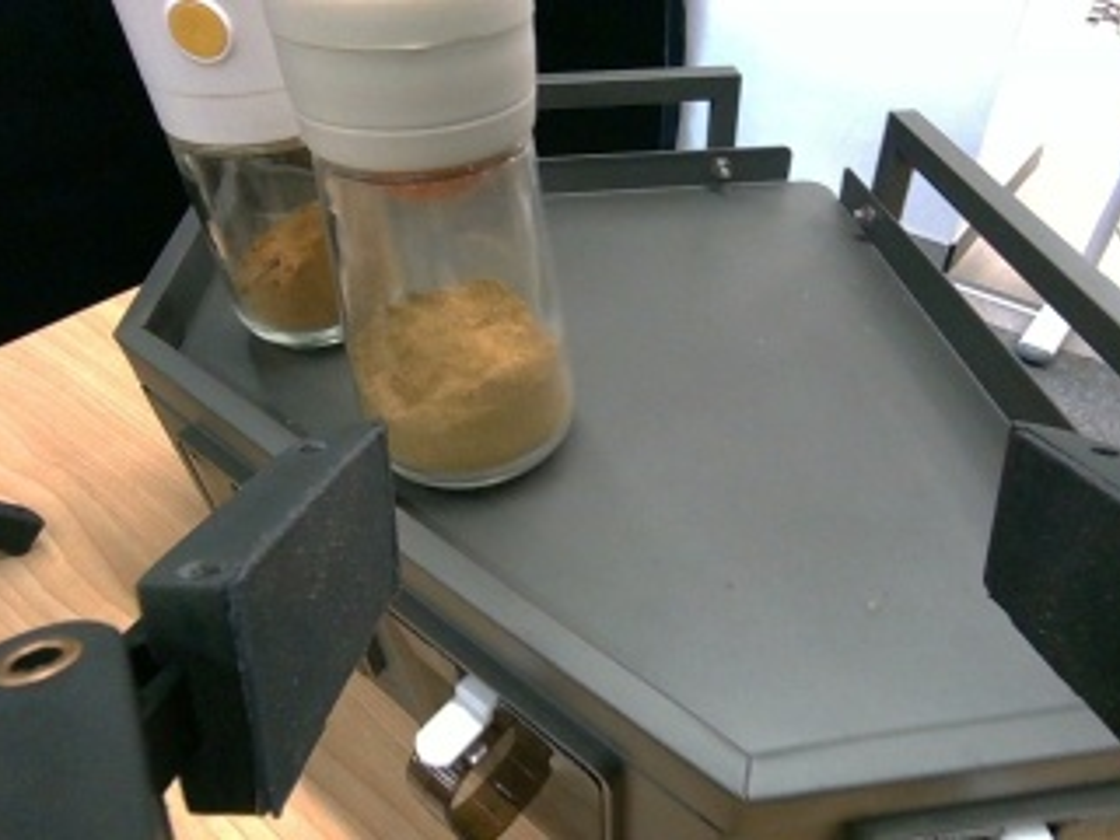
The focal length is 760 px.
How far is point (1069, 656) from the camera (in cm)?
8.3
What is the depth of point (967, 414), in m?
0.230
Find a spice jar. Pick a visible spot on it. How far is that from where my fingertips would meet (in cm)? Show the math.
Where the fingertips would meet: at (685, 465), depth ~ 11.2 cm
Spice jar: at (407, 71), depth ~ 14.3 cm
Ahead = object depth - fingertip depth = 14.3 - 11.2 = 3.1 cm
Right of the fingertips ~ -5.0 cm
Down from the fingertips ~ -7.2 cm
Distance = sqrt(ahead**2 + right**2 + down**2) = sqrt(3.1**2 + (-5.0)**2 + (-7.2)**2) = 9.3 cm
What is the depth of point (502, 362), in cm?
18.4
